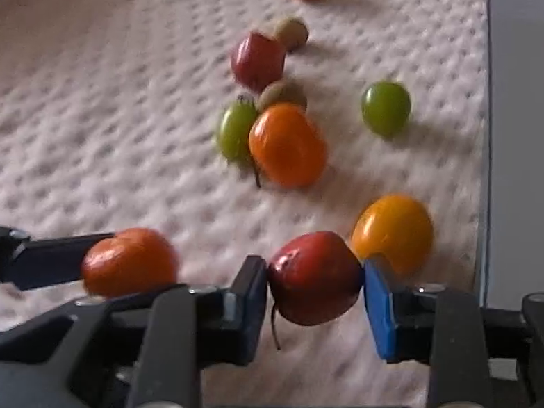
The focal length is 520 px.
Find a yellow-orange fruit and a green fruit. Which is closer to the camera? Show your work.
Yellow-orange fruit: pixel (392, 232), depth ≈ 19.7 cm
Green fruit: pixel (236, 131), depth ≈ 25.9 cm
Compare the depths: 19.7 < 25.9
Closer: yellow-orange fruit
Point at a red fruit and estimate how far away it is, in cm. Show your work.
Pixel: (315, 277)
Endpoints: (307, 234), (325, 323)
Apparent size = √((325 − 307)² + (323 − 234)²) = 91 px
Physical size ≈ 2.5 cm
Distance = focal length × physical size / apparent size = 520 × 2.5 / 91 = 14.3 cm
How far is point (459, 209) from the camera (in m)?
0.233
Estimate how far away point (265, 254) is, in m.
0.224
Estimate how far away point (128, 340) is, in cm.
8.4
